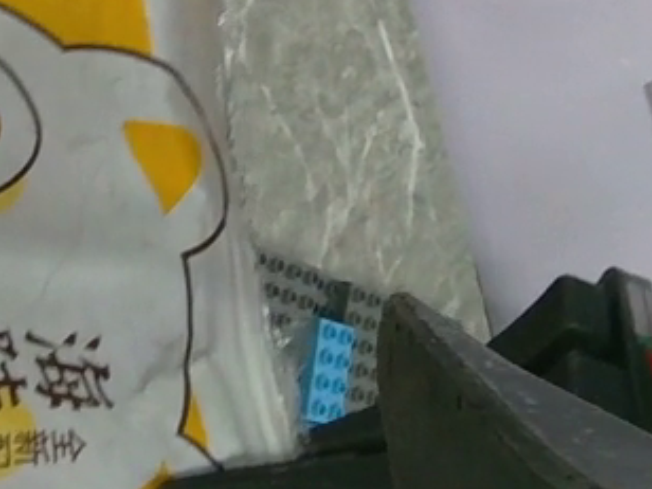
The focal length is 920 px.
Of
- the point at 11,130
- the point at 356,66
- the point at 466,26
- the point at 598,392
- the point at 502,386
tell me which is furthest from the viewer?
the point at 466,26

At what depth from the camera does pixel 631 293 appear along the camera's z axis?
0.700 ft

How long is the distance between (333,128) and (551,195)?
0.657 feet

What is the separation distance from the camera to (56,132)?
8.21 inches

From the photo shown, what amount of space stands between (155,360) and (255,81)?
385mm

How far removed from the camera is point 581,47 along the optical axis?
26.52 inches

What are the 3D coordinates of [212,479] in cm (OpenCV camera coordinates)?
(-2.9, 5.9, 23.1)

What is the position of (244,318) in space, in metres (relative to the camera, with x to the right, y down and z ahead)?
(-0.020, 0.018, 0.220)

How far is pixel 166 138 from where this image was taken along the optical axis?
207 mm

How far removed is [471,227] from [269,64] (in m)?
0.260

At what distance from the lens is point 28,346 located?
0.220 meters

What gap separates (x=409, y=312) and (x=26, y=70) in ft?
0.385

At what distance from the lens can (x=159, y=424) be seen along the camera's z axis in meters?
0.229

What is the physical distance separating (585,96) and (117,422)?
0.540 m

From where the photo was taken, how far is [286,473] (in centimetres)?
22.3

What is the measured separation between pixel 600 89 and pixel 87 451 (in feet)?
1.776

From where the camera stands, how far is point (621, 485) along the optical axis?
7.9 centimetres

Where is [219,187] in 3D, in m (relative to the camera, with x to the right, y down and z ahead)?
(-0.025, -0.013, 0.212)

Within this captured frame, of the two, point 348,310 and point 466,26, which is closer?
point 348,310

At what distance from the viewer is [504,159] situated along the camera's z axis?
748mm

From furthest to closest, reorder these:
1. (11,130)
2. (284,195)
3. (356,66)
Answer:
(356,66)
(284,195)
(11,130)

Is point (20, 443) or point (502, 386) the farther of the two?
point (20, 443)
